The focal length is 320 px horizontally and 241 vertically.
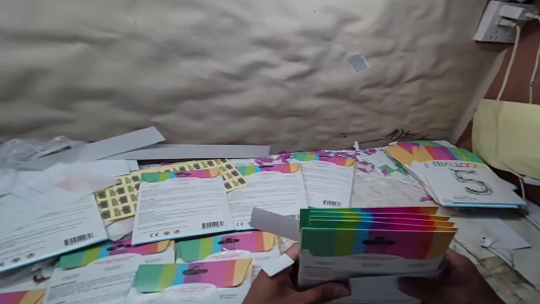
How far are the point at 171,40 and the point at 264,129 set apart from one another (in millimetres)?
259

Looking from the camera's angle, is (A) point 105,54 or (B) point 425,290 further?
(A) point 105,54

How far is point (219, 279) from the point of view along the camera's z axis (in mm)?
406

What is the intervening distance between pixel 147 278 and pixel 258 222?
154 millimetres

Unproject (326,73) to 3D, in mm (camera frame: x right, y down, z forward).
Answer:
(105, -192, 573)

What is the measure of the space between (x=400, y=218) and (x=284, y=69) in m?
0.40

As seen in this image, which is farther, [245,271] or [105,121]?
[105,121]

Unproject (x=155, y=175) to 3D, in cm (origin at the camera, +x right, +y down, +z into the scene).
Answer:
(-20.7, 5.7, 63.4)

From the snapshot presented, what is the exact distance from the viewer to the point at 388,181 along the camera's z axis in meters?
0.62

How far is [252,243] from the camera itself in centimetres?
47.2

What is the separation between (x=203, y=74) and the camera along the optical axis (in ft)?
1.80

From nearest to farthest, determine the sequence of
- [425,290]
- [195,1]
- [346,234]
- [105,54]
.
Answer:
[346,234] < [425,290] < [195,1] < [105,54]

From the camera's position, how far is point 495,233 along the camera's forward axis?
489mm

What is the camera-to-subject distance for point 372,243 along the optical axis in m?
0.28

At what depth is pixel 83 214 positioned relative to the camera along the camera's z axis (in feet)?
1.74

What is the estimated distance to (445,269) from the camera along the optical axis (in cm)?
31.0

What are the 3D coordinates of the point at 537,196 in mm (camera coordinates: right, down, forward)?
(522, 116, 548)

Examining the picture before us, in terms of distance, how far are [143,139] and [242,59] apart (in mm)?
265

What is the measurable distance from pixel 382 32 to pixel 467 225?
0.47 metres

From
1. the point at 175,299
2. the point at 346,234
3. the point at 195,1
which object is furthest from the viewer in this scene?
the point at 195,1

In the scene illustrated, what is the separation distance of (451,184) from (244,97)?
44.6 centimetres

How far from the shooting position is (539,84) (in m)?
0.52

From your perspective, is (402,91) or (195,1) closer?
(195,1)
